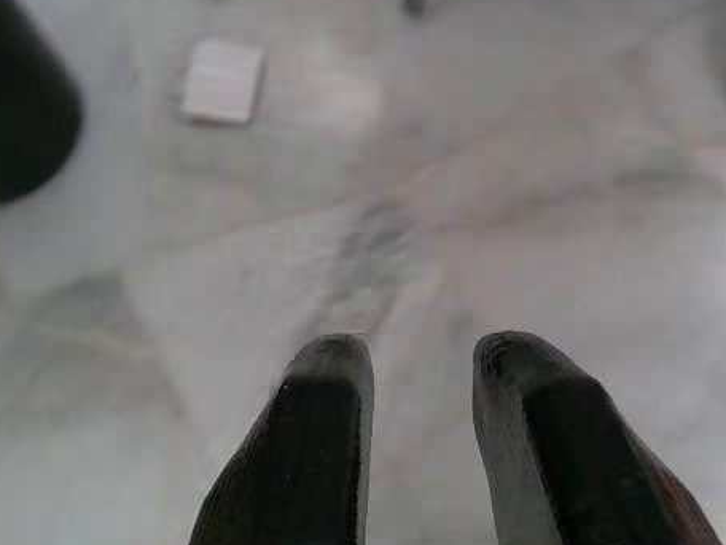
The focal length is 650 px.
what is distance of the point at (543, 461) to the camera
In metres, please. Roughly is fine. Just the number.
0.06

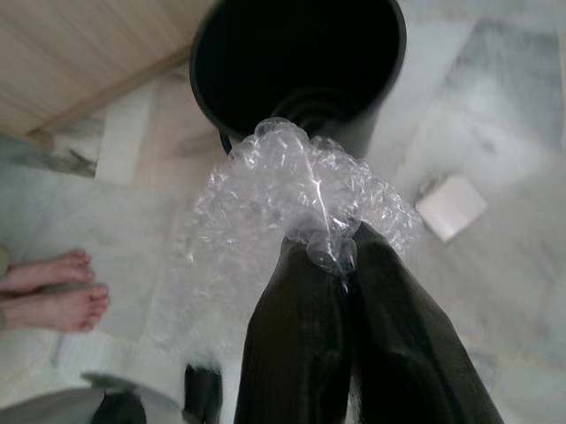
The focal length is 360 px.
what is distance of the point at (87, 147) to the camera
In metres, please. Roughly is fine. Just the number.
0.87

